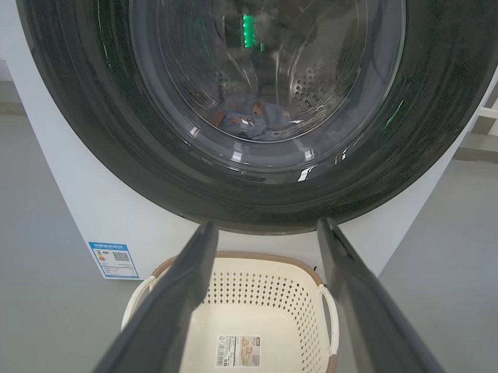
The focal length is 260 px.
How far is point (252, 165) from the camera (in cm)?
38.0
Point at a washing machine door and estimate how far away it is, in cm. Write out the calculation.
Pixel: (98, 131)
Edge pixels: (64, 117), (470, 117)
Size in pixels = 470 − 64 = 406 px
True size ≈ 46.9 cm
Distance from the camera = focal length × true size ÷ size in pixels = 260 × 46.9 ÷ 406 = 30.0 cm
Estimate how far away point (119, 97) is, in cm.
29.4
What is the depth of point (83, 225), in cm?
42.7
